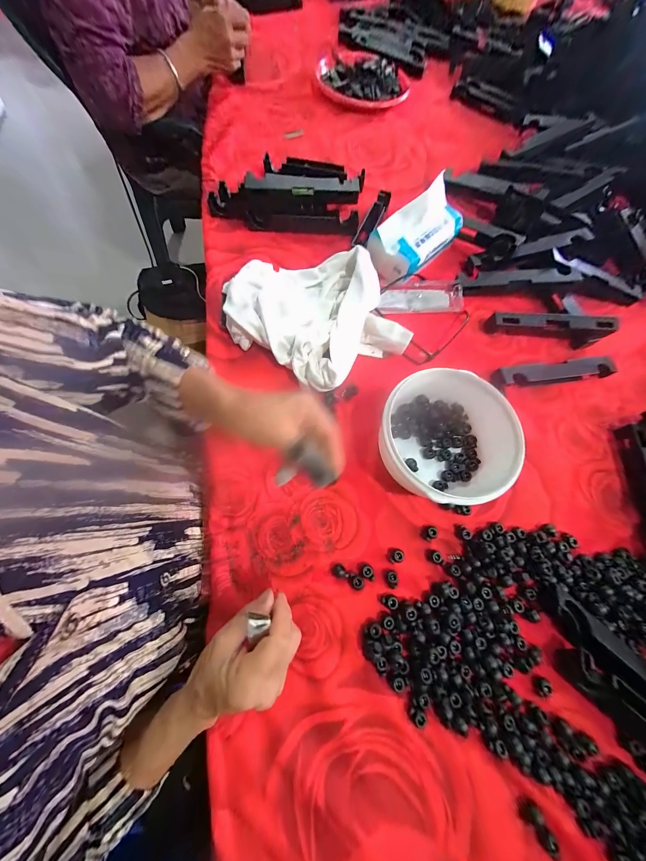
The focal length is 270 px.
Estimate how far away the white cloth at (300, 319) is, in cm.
41.2
